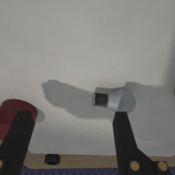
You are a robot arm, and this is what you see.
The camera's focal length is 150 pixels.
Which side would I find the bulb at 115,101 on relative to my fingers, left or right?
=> For the bulb at 115,101, it's right.
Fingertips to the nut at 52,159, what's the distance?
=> 21.1cm.
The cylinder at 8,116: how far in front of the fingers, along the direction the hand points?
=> 2.0cm along the approach axis.
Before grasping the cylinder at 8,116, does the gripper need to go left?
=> yes
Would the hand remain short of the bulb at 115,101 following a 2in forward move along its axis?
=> no
